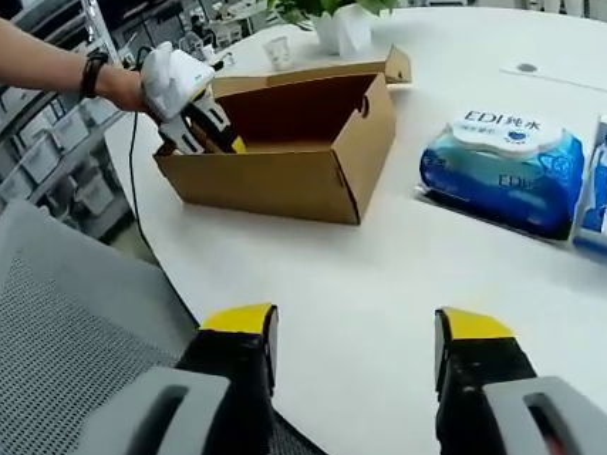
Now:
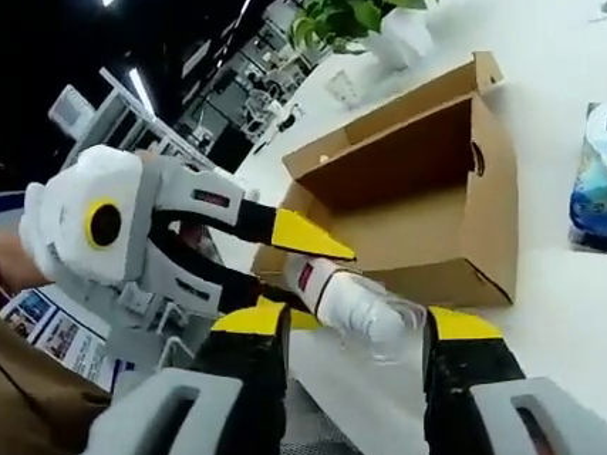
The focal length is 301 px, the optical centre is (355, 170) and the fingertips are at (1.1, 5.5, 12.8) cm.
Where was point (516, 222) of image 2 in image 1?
[379, 171]
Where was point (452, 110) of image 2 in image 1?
[358, 77]
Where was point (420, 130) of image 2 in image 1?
[327, 87]
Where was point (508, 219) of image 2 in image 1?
[373, 161]
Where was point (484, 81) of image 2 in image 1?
[391, 70]
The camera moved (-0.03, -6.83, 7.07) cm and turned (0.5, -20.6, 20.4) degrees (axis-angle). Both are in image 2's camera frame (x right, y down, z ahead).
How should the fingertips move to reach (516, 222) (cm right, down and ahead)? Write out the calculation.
Same point in image 1: (379, 171)
Lens distortion: too large to triangulate
Estimated depth ≈ 22.3 cm
Right of the camera ≈ 13.4 cm
Down from the camera ≈ 4.4 cm
From the fingertips = (right, down, depth) − fingertips = (13.4, 4.4, 22.3) − (1.1, 5.5, 12.8) = (12.3, -1.1, 9.5) cm
Would the fingertips close on that exact spot? no
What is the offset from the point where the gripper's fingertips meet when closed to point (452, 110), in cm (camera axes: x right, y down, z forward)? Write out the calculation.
Same point in image 1: (358, 77)
Lens distortion: small
Without the rotation = (358, 77) rotated by (-0.5, 20.6, -20.4) degrees = (434, 61)
Shift in y = 61 − 110 = -49 px
Pixels from centre = 61 − 170 = -109 px
Depth = (focal length × move down − pixels from centre × move ahead) / shift = (301 × (-6.83) − (-109) × 7.07) / (-49) = (-2055.83 − (-770.63)) / (-49) = -1285.2 / (-49) = 26.2 cm
Right of the camera ≈ 8.9 cm
Down from the camera ≈ -5.5 cm
From the fingertips = (right, down, depth) − fingertips = (8.9, -5.5, 26.2) − (1.1, 5.5, 12.8) = (7.8, -11.0, 13.4) cm
Would the fingertips close on that exact spot? no
